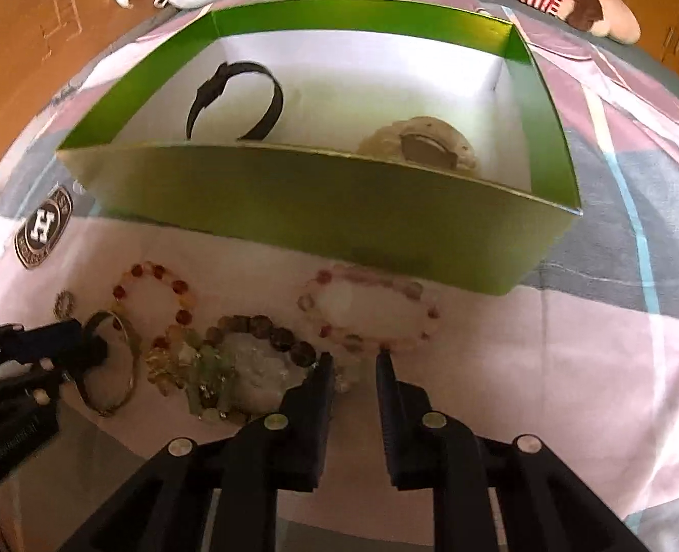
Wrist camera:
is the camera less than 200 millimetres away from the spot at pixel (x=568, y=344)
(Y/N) Y
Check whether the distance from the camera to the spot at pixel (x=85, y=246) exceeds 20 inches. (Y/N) N
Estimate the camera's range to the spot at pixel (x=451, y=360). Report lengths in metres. approximately 0.131 metres
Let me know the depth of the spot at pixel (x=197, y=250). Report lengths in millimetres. approximately 166 millimetres
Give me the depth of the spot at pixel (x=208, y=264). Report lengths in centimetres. approximately 16.1 centimetres
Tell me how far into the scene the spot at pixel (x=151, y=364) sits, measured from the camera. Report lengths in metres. approximately 0.126 metres
